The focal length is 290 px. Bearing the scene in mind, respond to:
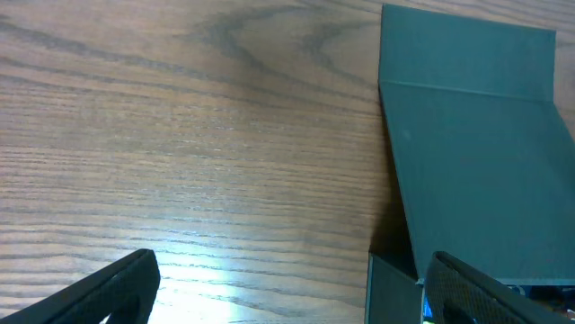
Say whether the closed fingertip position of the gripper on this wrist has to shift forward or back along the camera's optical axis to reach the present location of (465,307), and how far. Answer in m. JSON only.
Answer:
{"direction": "back", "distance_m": 0.020}

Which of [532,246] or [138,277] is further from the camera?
[532,246]

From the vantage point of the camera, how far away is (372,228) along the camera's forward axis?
0.28 metres

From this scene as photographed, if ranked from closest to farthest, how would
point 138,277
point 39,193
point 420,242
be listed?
1. point 138,277
2. point 420,242
3. point 39,193

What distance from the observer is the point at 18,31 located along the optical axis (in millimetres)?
237

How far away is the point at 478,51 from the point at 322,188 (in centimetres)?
21.8

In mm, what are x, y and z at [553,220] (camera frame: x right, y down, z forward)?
(218, 48, 239)

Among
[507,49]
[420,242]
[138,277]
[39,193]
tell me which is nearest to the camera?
[138,277]

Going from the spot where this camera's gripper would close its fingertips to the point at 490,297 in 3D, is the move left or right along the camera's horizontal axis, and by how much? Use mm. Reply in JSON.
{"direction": "right", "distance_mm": 47}

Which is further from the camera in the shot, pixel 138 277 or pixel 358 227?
pixel 358 227

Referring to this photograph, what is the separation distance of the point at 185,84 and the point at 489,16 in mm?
318

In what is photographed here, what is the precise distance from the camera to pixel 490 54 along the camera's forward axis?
0.30 metres

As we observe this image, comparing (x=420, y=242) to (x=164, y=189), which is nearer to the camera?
(x=420, y=242)

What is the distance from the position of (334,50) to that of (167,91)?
15.8 centimetres

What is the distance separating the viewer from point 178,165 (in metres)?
0.25

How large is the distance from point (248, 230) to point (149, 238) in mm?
85

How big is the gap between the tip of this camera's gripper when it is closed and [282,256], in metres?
0.18

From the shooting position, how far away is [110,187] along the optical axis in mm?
246

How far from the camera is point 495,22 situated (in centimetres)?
30.6

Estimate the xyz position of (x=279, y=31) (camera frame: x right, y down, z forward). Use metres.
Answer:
(-0.009, -0.121, 0.270)

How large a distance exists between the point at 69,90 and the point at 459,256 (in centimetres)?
33.5

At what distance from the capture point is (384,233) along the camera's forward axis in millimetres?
283

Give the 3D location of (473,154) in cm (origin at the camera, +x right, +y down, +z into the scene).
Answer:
(16.3, -0.7, 25.8)

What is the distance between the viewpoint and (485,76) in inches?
11.83

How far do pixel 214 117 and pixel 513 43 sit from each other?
0.32 m

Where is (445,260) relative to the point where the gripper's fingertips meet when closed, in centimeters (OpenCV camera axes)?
(4.7, -0.5, -1.0)

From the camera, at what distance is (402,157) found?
0.804 feet
